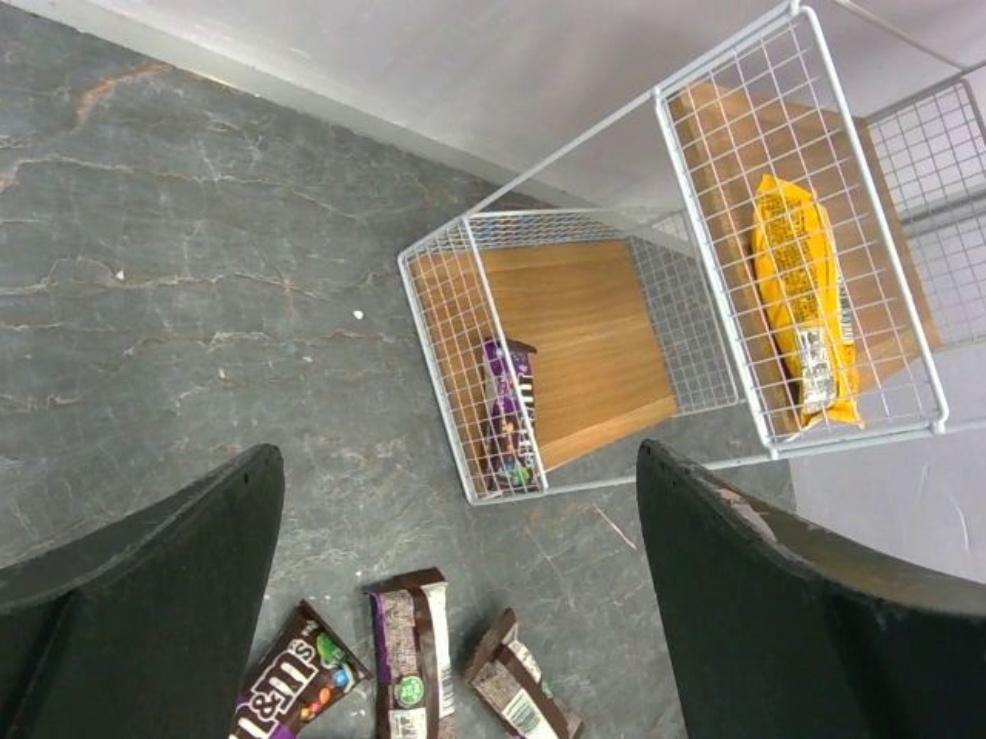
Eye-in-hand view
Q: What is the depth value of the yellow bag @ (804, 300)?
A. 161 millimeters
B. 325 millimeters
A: B.
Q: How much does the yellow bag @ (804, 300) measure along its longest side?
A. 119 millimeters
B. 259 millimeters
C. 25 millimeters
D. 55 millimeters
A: A.
